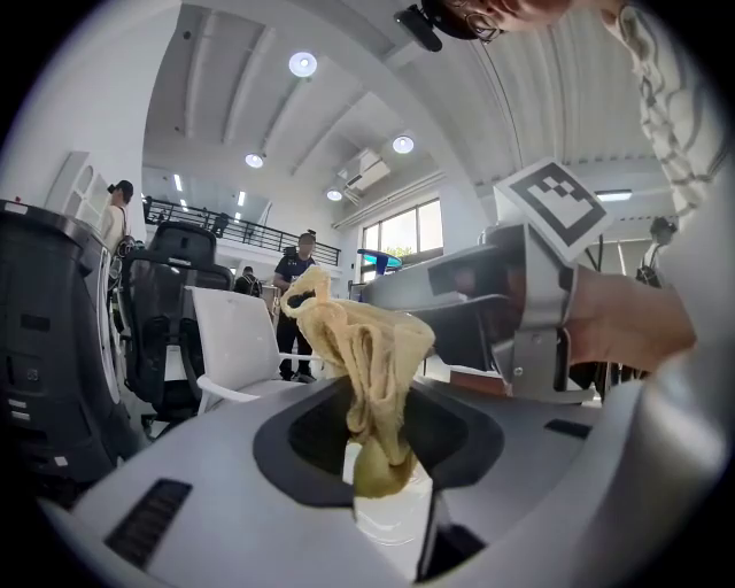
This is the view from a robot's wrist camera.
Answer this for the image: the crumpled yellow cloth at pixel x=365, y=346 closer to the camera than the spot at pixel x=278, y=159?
yes
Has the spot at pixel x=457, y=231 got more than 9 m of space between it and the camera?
no
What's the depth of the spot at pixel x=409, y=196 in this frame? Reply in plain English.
I'd estimate 4.97 m.
